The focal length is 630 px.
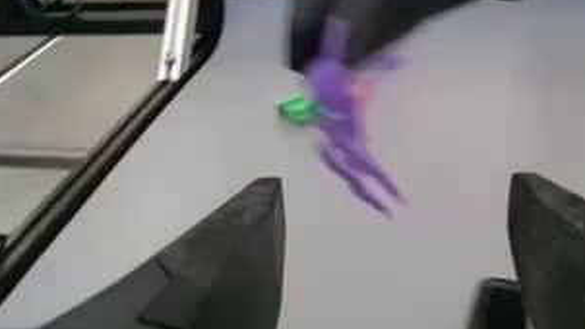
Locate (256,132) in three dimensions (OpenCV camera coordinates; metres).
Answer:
(-0.026, -0.024, 0.467)

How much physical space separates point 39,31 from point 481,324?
617mm

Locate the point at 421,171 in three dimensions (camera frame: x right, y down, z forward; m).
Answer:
(0.083, 0.004, 0.403)

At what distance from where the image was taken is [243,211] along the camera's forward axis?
9.0cm

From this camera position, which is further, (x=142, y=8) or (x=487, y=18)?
(x=142, y=8)

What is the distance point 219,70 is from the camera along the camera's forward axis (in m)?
0.566

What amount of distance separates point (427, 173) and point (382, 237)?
0.067 metres

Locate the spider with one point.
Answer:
(345, 128)

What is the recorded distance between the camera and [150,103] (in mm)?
522

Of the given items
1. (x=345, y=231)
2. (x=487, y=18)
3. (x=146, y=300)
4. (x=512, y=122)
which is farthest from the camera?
(x=487, y=18)

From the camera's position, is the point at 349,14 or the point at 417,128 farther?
the point at 417,128

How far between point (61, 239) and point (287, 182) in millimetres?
140

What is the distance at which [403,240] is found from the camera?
35.1cm

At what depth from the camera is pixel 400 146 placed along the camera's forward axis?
0.430 metres

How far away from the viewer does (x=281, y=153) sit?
1.444ft

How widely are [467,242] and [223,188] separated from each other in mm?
158

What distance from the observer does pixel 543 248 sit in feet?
0.295

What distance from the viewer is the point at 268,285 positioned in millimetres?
93
